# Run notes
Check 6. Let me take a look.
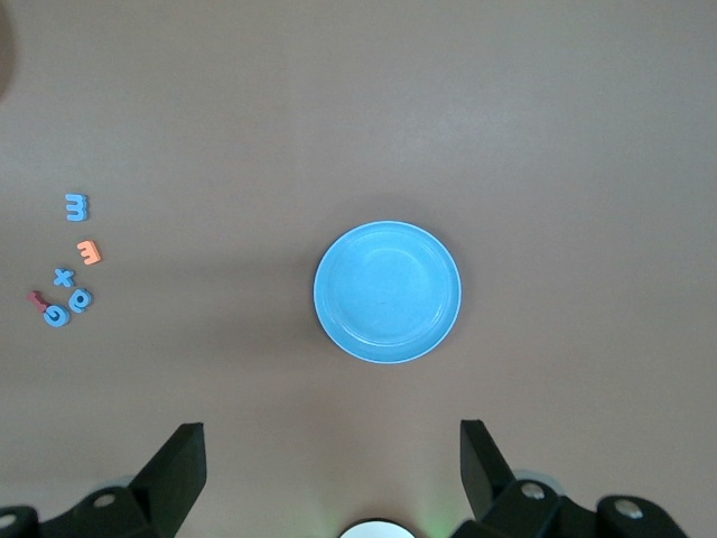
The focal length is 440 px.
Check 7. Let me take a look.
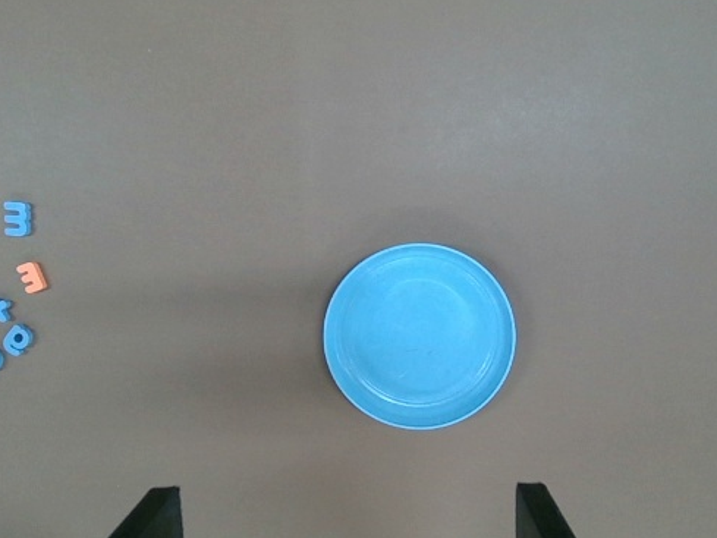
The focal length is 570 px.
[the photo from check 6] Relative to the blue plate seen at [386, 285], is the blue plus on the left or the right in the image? Left
